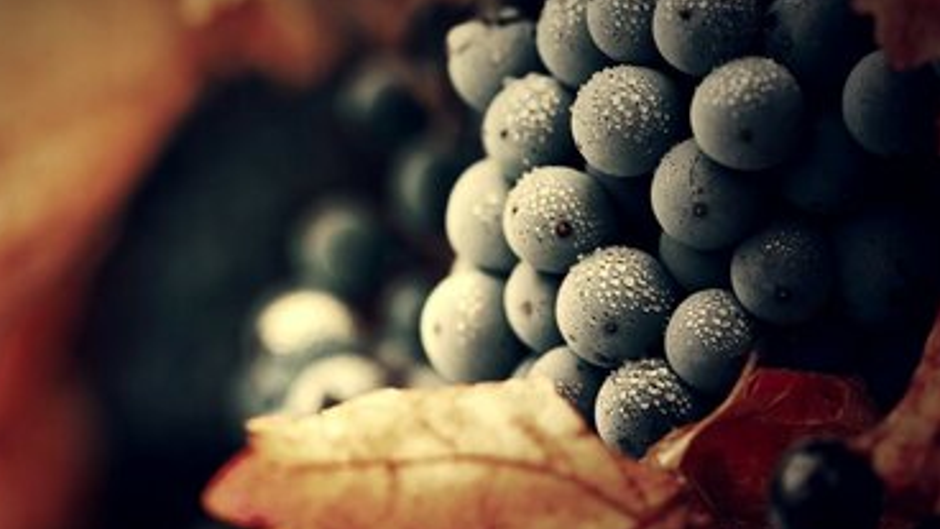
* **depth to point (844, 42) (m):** 0.17
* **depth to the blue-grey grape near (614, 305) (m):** 0.18
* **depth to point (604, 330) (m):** 0.18
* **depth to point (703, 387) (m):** 0.18
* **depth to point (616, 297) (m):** 0.18
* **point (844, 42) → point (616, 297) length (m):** 0.04
